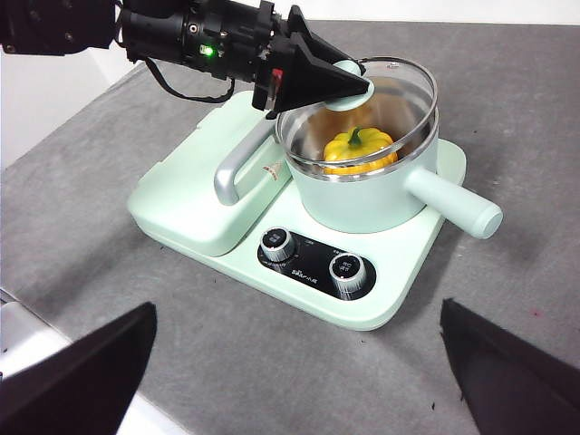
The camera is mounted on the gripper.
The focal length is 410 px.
(1) Tell me which way, left or right, the TCP should go for the steamer @ column 362, row 204.
A. left
B. right
Solution: B. right
(2) Using the camera on the wrist, should the hand be nudged up or down to point right at the lid @ column 394, row 86?
A. up
B. down
Solution: A. up
(3) Is the lid @ column 394, row 86 on the gripper's right or left side?
A. right
B. left
Solution: A. right
(4) how far in front of the tool tip is the steamer @ column 362, row 204, along the approach
A. 68mm
B. 133mm
C. 262mm
Solution: C. 262mm
(5) How far forward, along the gripper's axis, is the lid @ column 394, row 86 from the tips of the jaws?
A. 339mm
B. 160mm
C. 75mm
Solution: A. 339mm
